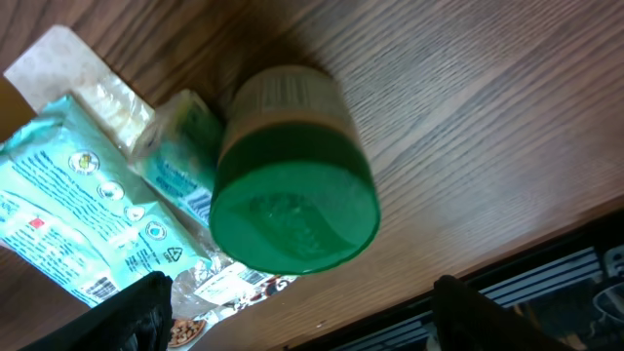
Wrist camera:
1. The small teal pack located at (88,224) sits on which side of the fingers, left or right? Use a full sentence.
Measured against the claw, the small teal pack located at (88,224) lies left.
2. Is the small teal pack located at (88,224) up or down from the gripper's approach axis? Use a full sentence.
In the tool frame, the vertical direction toward the small teal pack located at (88,224) is down.
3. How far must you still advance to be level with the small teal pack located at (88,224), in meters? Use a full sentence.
The approach-axis offset between the TCP and the small teal pack located at (88,224) is 0.076 m.
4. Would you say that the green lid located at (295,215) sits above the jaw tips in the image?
Yes.
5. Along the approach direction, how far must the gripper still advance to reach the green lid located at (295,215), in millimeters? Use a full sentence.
Only counting the approach direction, the green lid located at (295,215) is forward of the fingertip plane by 29 mm.
